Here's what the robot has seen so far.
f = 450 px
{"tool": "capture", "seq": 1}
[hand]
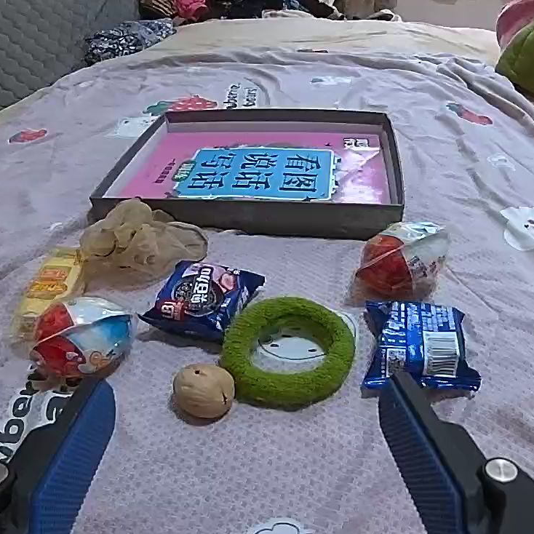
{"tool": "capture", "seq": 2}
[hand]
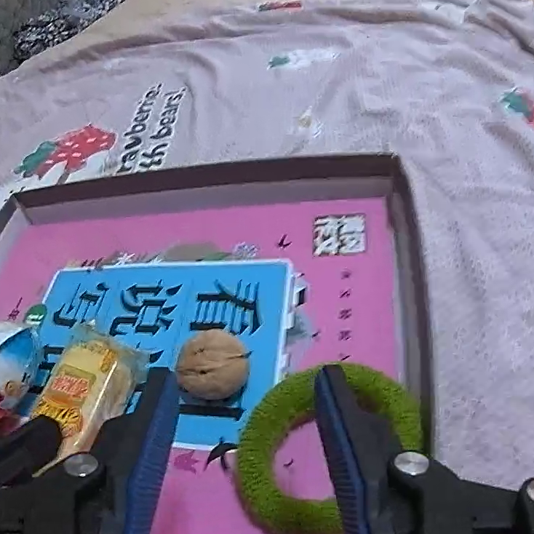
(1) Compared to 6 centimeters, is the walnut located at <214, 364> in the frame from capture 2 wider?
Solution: No
